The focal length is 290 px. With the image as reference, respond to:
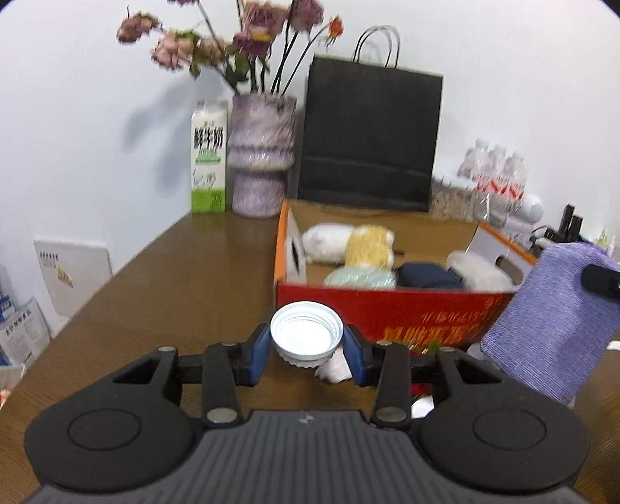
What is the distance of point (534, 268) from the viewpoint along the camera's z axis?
18.4 centimetres

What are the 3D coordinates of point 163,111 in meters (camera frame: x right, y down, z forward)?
(-0.351, -0.359, 0.577)

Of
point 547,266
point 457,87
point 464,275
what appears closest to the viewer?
point 547,266

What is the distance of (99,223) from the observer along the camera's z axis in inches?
27.65

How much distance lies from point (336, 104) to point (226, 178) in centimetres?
27.2

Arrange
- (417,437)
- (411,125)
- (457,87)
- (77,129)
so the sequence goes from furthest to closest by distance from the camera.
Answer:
(77,129) → (457,87) → (411,125) → (417,437)

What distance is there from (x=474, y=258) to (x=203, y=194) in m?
0.509

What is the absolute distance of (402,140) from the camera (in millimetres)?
492

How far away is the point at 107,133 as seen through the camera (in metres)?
0.593

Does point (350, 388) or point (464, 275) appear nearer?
point (350, 388)

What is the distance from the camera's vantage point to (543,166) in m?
0.580

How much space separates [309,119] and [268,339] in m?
0.463

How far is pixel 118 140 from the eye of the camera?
60.2cm

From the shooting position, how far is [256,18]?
32.0 cm

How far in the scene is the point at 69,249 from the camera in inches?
28.82

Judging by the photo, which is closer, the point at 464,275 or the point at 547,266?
the point at 547,266

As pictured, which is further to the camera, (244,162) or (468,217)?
(468,217)

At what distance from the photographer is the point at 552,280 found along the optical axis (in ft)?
0.546

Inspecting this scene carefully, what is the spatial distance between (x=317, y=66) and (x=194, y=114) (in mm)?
255

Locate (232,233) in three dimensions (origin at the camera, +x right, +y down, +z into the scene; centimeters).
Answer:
(-12.8, -4.4, 48.2)

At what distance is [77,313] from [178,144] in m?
0.504

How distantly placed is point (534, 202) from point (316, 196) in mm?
570

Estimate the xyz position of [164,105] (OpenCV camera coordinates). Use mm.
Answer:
(-349, -375, 570)
